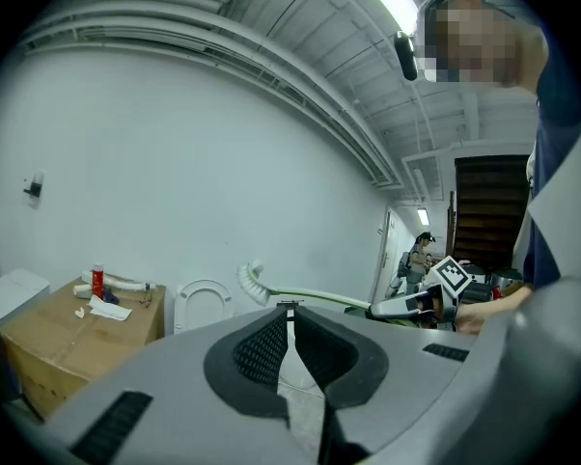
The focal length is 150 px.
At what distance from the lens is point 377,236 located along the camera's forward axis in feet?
8.397

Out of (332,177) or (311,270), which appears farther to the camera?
(332,177)

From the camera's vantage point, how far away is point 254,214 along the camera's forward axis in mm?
1172

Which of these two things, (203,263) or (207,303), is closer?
(207,303)

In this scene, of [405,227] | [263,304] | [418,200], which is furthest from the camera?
[405,227]

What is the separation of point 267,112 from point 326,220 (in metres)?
1.307

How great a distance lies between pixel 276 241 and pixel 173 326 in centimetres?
110.7

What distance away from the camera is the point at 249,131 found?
1.103 meters

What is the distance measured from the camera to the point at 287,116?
131.0 centimetres

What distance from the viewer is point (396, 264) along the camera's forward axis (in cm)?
327.4

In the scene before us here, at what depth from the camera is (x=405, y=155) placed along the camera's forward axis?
177.0cm

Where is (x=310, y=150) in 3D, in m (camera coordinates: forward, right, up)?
(1.501, 0.223, 0.921)

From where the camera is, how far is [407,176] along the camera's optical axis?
82.93 inches

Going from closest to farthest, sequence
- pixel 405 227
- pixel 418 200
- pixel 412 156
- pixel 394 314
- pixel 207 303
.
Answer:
pixel 394 314 → pixel 207 303 → pixel 412 156 → pixel 418 200 → pixel 405 227

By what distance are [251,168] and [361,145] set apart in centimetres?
139.3

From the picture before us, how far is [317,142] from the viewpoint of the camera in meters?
1.558

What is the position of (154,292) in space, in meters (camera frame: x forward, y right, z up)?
(0.664, -0.843, -0.373)

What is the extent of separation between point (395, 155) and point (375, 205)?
3.083 feet

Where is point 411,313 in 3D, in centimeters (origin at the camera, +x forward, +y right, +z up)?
(17.0, 18.8, -12.3)

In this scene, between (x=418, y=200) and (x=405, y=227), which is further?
(x=405, y=227)

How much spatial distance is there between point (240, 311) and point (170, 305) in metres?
0.565

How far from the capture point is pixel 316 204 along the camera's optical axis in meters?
1.567

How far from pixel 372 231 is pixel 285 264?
6.053 ft
